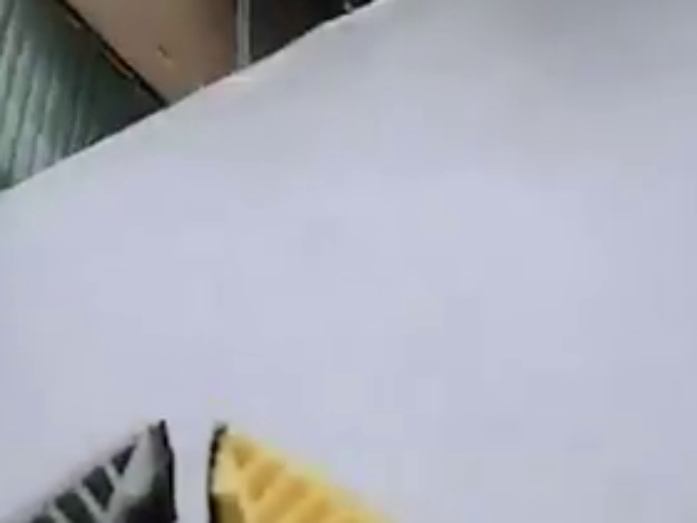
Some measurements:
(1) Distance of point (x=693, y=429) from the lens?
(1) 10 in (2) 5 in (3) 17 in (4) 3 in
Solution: (1) 10 in
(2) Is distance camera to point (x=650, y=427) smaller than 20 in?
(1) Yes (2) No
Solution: (1) Yes
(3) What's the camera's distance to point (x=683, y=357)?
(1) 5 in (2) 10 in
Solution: (2) 10 in
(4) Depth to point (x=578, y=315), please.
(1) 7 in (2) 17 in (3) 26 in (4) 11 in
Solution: (4) 11 in
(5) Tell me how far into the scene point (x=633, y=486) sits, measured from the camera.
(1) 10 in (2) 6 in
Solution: (1) 10 in
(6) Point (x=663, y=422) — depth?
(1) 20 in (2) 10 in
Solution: (2) 10 in
